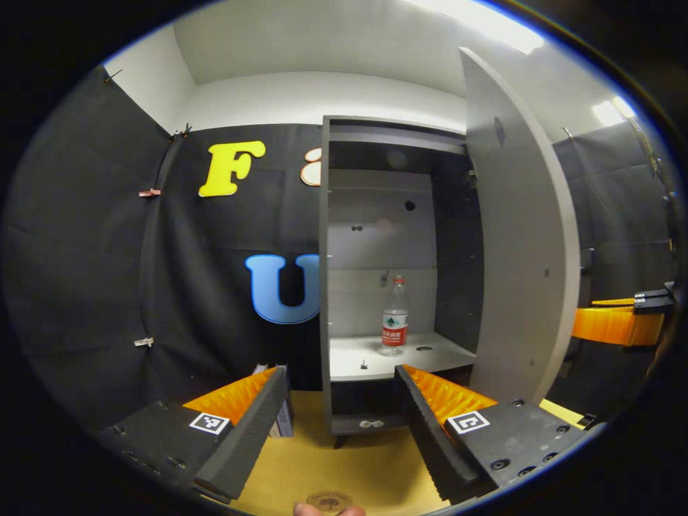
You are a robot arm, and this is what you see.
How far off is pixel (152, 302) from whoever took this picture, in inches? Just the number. 27.7
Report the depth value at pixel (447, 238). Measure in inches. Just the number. 25.1
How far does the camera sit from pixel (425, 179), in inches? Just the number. 28.9
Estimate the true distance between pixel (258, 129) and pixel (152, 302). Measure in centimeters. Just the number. 101.2
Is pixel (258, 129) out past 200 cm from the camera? no
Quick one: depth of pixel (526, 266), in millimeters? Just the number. 310
